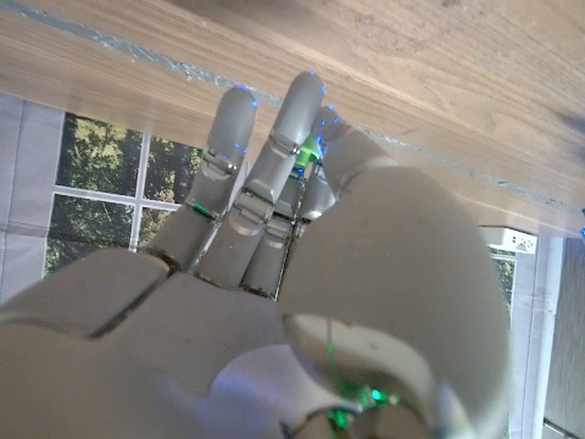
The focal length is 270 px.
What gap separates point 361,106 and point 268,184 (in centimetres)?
16.6

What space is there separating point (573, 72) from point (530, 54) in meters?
0.033

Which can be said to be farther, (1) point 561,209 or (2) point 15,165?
(1) point 561,209

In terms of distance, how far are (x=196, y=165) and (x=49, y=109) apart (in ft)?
0.712

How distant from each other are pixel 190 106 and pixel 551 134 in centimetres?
34.3

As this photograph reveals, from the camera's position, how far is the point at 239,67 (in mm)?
218

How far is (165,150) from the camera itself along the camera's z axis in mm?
465

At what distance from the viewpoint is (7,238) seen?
0.392 metres

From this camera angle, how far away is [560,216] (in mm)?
485

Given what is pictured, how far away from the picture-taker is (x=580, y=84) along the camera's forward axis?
6.81 inches

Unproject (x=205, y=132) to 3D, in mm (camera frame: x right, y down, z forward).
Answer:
(-122, -112, 383)

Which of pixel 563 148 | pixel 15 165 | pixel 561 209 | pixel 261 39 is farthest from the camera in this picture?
pixel 561 209

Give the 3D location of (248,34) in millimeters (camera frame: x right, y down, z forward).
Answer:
(-29, -111, 181)

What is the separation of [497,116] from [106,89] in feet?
1.245

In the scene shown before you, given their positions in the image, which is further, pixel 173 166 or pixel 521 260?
pixel 521 260

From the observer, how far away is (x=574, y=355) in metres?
1.319

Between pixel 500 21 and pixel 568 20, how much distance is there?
0.028 m

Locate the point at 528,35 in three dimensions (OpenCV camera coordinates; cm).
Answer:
(12.2, -8.8, 14.6)

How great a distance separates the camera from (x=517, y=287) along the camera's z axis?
0.786m

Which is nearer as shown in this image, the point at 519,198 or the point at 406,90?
the point at 406,90

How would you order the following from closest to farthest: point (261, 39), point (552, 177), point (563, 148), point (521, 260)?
point (261, 39) < point (563, 148) < point (552, 177) < point (521, 260)

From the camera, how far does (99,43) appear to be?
22.0 cm

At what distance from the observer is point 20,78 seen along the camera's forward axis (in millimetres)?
315
